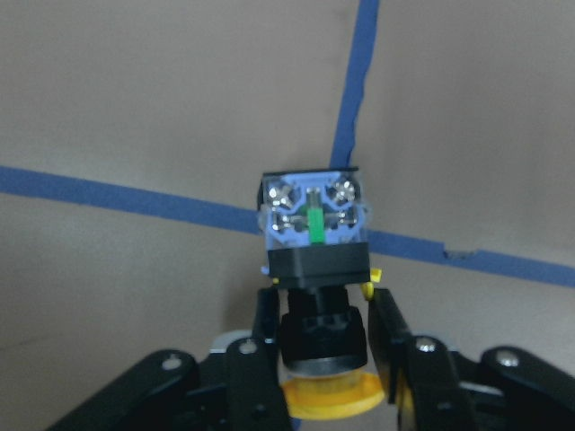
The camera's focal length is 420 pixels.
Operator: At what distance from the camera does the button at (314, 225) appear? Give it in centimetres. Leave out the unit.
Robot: 13.4
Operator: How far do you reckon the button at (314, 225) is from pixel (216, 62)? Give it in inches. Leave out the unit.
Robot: 3.2
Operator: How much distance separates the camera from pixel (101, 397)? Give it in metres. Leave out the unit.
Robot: 0.094
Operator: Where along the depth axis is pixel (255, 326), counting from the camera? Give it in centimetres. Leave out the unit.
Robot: 12.9
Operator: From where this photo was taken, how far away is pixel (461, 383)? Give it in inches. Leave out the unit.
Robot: 3.7
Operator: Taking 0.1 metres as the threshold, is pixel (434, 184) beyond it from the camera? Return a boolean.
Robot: True
